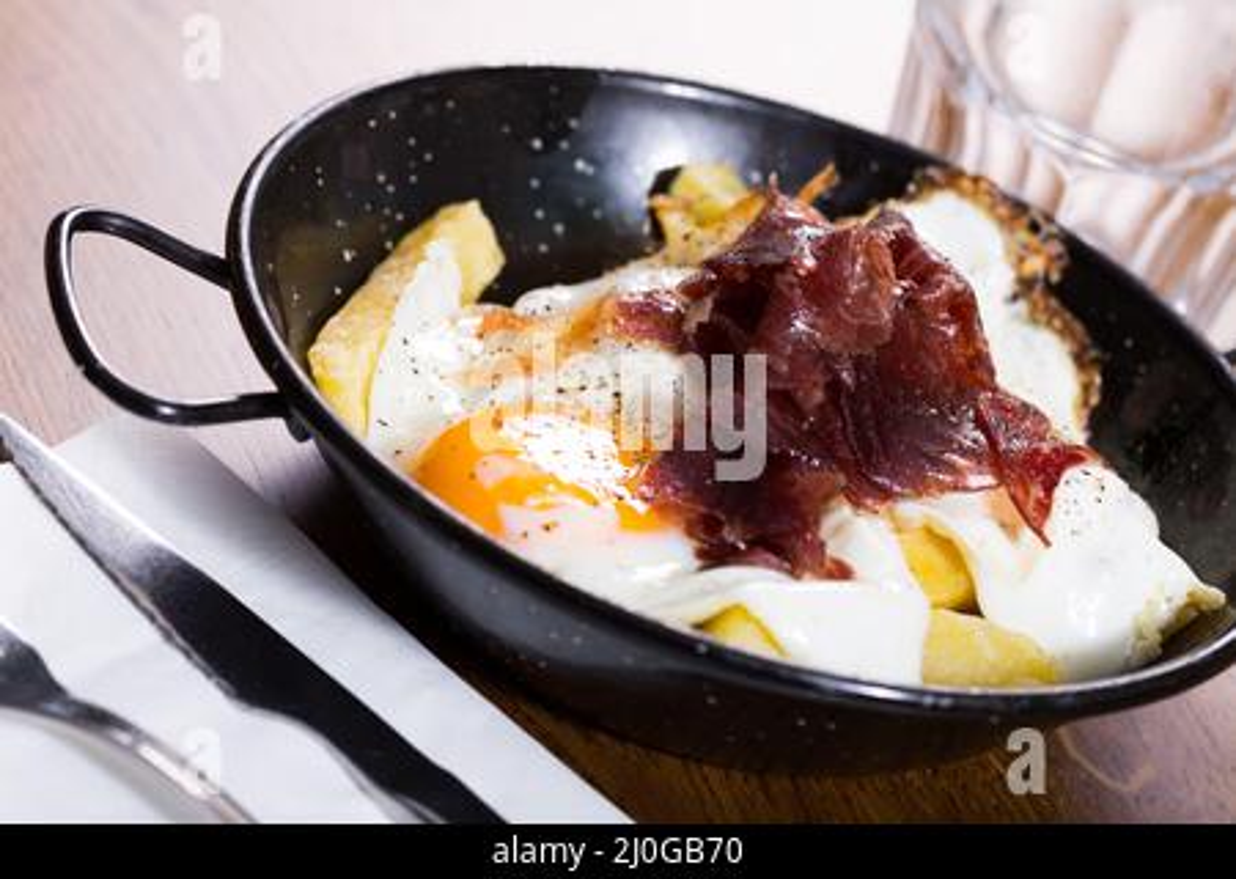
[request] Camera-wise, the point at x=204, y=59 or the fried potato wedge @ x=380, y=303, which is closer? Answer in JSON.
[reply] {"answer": "fried potato wedge @ x=380, y=303"}
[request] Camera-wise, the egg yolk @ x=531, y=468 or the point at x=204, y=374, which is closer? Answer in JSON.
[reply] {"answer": "egg yolk @ x=531, y=468"}
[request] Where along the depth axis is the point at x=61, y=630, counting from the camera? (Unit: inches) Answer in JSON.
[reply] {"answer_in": 14.6}
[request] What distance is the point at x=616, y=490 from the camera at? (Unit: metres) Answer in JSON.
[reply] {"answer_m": 0.384}
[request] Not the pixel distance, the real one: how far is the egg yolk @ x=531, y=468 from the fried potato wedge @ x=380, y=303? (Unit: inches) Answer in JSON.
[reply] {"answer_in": 2.3}
